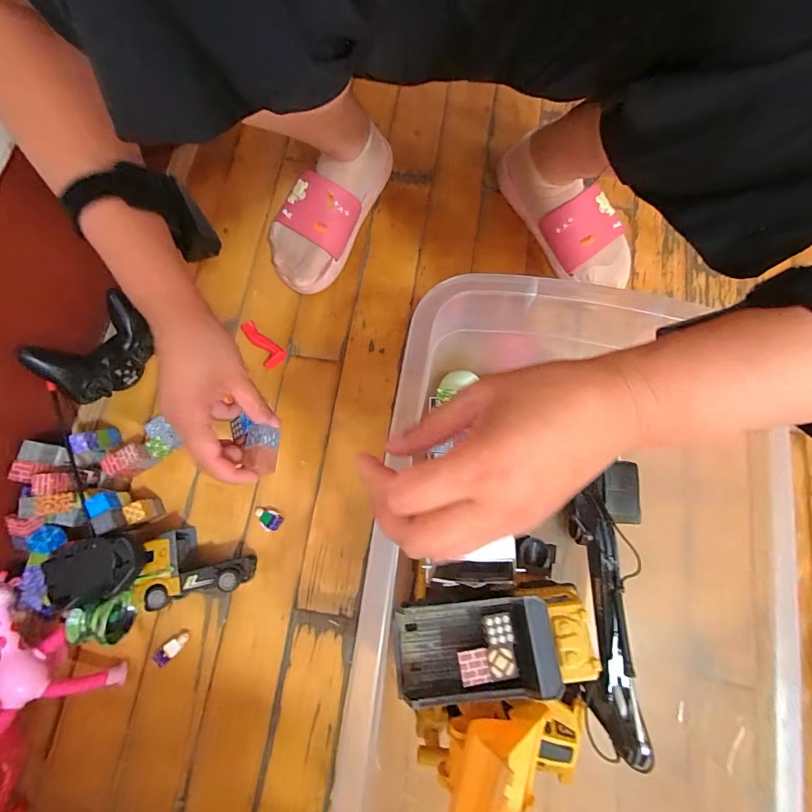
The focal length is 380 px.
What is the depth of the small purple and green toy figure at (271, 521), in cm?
44.3
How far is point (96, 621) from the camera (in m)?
0.38
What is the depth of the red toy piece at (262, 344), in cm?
49.0
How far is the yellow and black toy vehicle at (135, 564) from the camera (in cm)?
40.3
